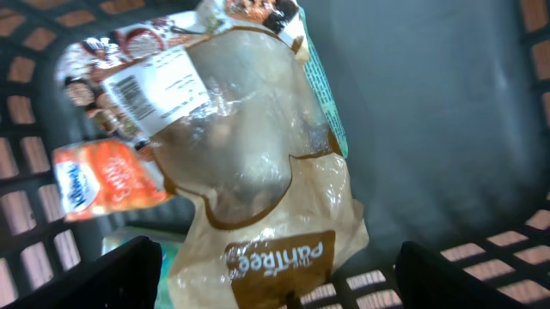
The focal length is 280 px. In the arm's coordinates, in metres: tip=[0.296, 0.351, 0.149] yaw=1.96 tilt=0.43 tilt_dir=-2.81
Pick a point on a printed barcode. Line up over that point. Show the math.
Printed barcode: pixel (138, 106)
Where the gripper would land: (270, 208)
Gap right in the image ≈ -0.074 m
Gap up in the image ≈ 0.059 m
Image right, in the arm's axes = (cos(yaw), sin(yaw)) = (cos(1.96), sin(1.96)) = (-0.379, 0.925)
Image up, in the arm's axes = (-sin(yaw), cos(yaw)) = (-0.925, -0.379)
Move = gap right × image right + gap up × image up = -0.074 × (-0.379, 0.925) + 0.059 × (-0.925, -0.379) = (-0.027, -0.091) m
Target = tip + move = (0.296, 0.351) + (-0.027, -0.091) = (0.269, 0.260) m
Distance to move = √((-0.027)² + (-0.091)²) = 0.095 m
Lined up before the move (within 0.02 m)? 0.095 ≥ 0.02, so no
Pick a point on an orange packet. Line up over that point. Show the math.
Orange packet: pixel (107, 187)
Where the gripper would land: (270, 208)
Gap right in the image ≈ -0.112 m
Gap up in the image ≈ 0.007 m
Image right, in the arm's axes = (cos(yaw), sin(yaw)) = (cos(1.96), sin(1.96)) = (-0.379, 0.925)
Image up, in the arm's axes = (-sin(yaw), cos(yaw)) = (-0.925, -0.379)
Move = gap right × image right + gap up × image up = -0.112 × (-0.379, 0.925) + 0.007 × (-0.925, -0.379) = (0.036, -0.106) m
Target = tip + move = (0.296, 0.351) + (0.036, -0.106) = (0.332, 0.245) m
Distance to move = √(0.036² + (-0.106)²) = 0.112 m
Lined up before the move (within 0.02 m)? 0.112 ≥ 0.02, so no
